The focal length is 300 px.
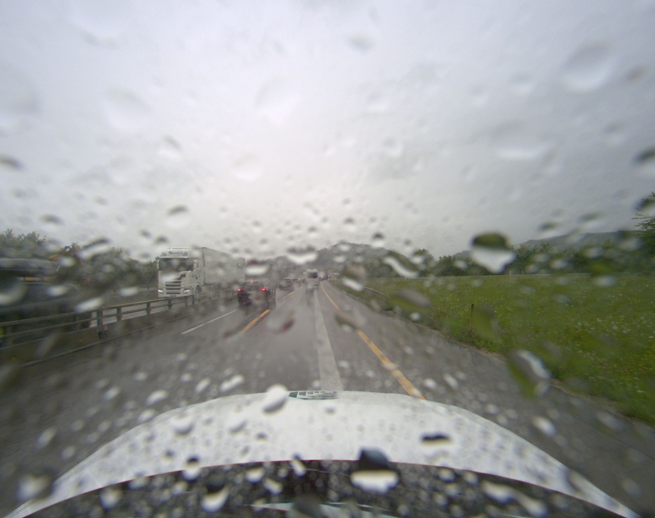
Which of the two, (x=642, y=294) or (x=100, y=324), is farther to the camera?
(x=642, y=294)

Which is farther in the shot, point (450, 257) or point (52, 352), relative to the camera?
point (450, 257)

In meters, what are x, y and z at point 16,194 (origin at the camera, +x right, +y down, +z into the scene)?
(-9.11, -1.87, 8.42)

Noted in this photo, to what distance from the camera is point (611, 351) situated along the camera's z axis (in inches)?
267

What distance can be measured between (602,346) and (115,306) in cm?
1218

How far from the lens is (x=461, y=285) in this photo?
27522mm

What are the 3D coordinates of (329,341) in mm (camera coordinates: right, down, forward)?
(32, 1913, 7021)

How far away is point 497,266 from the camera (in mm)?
55299

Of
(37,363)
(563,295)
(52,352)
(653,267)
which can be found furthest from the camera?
(653,267)

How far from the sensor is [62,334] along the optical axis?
5883 mm

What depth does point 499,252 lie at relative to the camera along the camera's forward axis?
2180 inches

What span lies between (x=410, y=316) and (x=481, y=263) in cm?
5272

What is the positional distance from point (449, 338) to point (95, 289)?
9.34 m

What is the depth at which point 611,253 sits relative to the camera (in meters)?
46.2

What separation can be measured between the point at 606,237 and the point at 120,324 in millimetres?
64112

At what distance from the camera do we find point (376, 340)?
714 cm

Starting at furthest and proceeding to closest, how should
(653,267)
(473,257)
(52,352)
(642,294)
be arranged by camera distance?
(473,257), (653,267), (642,294), (52,352)

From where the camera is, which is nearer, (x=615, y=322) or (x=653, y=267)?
(x=615, y=322)

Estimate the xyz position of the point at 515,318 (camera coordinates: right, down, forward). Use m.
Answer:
(6.41, 2.04, 10.63)

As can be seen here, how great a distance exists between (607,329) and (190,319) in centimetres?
1335

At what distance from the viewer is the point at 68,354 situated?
5877 mm

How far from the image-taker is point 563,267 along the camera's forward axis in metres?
49.5

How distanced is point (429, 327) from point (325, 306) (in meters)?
6.77
